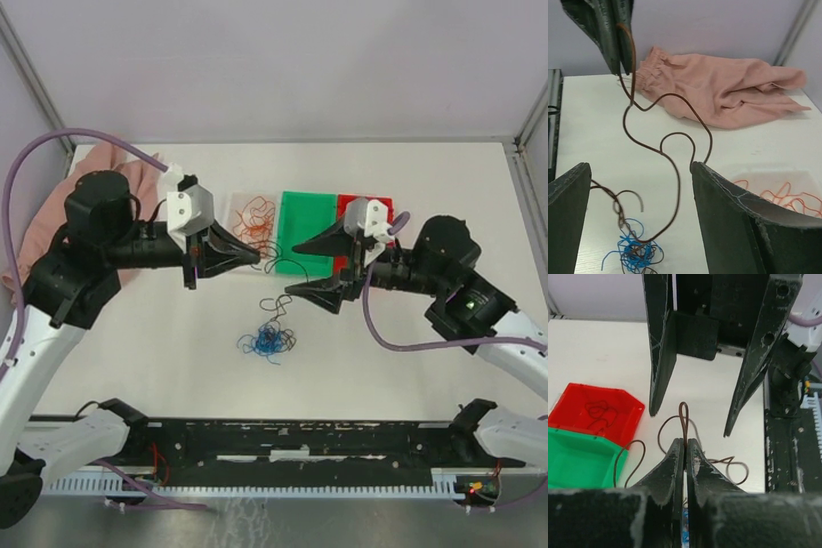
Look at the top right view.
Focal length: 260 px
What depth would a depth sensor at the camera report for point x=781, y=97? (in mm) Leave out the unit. 755
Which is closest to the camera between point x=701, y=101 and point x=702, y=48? point x=701, y=101
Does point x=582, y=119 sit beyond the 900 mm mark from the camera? No
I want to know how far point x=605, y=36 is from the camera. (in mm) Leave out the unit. 130
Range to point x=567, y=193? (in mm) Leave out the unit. 96
